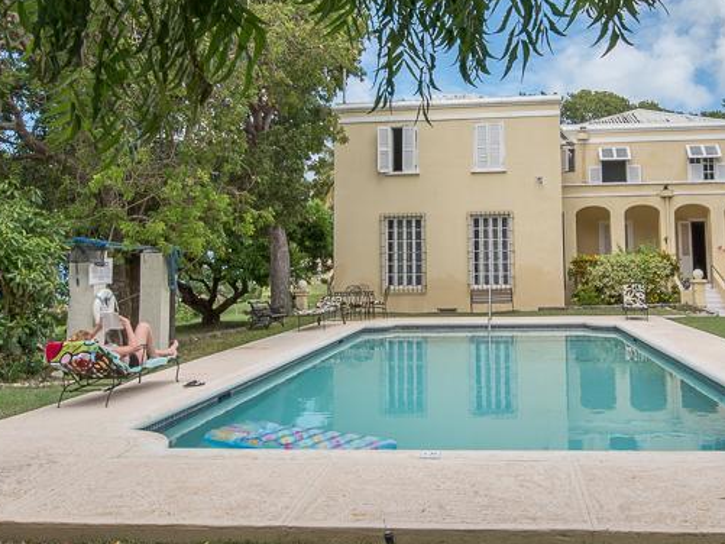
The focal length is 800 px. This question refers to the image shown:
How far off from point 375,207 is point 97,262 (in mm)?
10875

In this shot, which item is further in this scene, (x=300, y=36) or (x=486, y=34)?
(x=300, y=36)

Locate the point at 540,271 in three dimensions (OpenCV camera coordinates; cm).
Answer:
(464, -6, 2027)

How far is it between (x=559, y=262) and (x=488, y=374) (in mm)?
8903

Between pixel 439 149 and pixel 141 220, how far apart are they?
33.4ft

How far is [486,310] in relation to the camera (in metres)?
20.4

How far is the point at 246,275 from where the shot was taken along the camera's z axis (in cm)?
2137

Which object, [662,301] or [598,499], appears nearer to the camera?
[598,499]

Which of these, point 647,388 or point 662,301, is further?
point 662,301

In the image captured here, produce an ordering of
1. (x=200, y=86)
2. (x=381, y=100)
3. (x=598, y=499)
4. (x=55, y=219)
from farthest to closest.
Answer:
1. (x=55, y=219)
2. (x=598, y=499)
3. (x=381, y=100)
4. (x=200, y=86)

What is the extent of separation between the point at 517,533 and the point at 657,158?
2155 cm

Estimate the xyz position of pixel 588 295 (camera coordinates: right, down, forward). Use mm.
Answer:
(5922, 584, 20403)

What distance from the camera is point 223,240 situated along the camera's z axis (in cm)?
1364

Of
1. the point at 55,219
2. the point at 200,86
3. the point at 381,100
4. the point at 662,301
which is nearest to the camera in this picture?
the point at 200,86

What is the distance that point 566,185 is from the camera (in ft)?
70.5

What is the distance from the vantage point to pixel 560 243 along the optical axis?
20148mm

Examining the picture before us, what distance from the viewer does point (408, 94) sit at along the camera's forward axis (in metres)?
2.49

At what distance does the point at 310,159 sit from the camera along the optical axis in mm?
19284

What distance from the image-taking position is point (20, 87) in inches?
467

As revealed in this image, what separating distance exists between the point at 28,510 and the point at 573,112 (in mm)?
38743

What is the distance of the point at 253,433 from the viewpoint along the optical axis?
8.10 meters

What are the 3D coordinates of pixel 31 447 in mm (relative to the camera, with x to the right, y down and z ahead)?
(-2339, 1232, 6244)

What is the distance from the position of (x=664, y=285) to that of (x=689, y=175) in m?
5.05
